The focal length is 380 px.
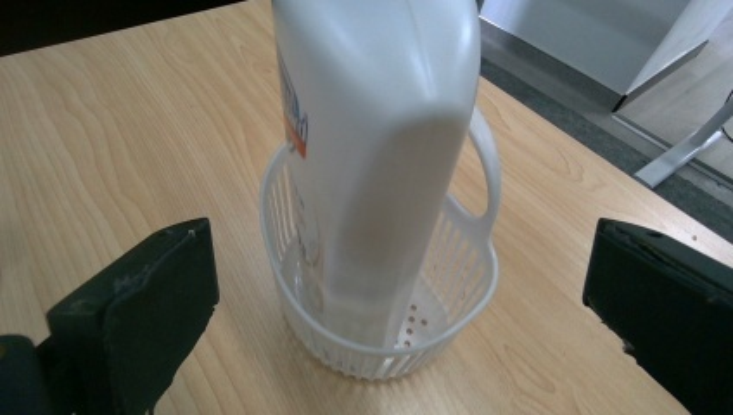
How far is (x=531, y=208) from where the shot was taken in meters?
0.314

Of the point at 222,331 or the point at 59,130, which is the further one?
the point at 59,130

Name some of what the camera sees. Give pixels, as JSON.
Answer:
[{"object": "bottle", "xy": [381, 156]}]

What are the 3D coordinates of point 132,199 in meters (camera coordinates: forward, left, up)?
(0.293, 0.183, 0.006)

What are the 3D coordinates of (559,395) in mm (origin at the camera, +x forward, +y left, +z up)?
(224, -116, -113)

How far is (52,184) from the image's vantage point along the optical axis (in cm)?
29.8

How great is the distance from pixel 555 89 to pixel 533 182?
137.0cm

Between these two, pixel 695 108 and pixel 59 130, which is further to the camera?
pixel 695 108

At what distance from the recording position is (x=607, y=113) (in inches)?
55.21

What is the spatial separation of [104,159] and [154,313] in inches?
12.58

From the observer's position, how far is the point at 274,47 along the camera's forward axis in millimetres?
440

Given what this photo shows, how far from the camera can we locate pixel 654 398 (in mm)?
227

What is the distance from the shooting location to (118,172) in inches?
12.19

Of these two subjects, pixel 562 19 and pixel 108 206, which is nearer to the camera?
pixel 108 206

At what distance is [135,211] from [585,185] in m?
0.376

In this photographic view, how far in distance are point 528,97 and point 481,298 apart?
4.858ft

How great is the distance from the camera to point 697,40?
1.507m

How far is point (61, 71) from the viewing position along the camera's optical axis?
387mm
